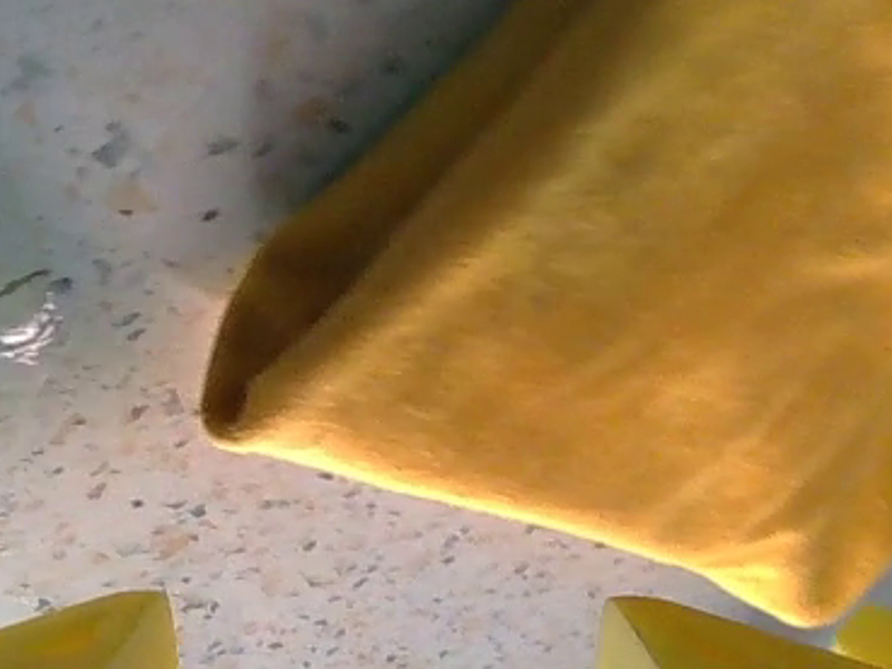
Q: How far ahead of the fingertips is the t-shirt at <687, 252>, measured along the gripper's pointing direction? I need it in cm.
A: 3.4 centimetres.
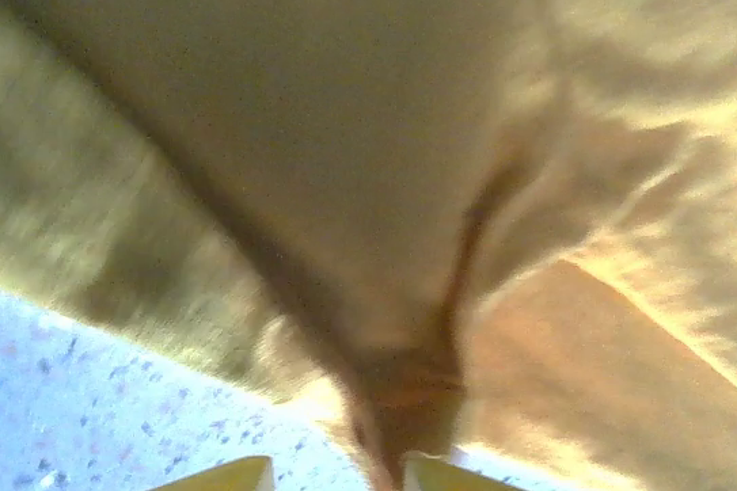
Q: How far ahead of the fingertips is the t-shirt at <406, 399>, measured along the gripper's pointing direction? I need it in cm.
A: 1.8 centimetres.
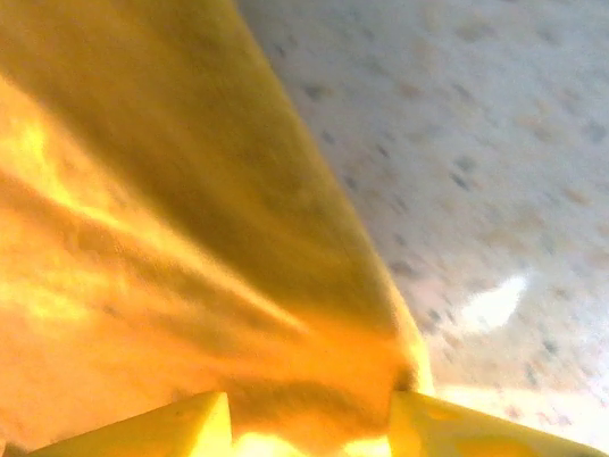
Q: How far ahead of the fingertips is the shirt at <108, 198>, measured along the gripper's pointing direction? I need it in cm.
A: 0.9 centimetres.
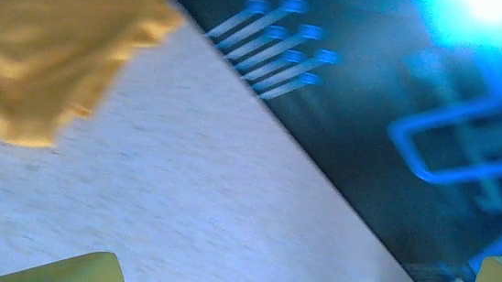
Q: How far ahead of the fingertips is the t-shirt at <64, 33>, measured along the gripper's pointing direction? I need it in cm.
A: 21.9 centimetres.
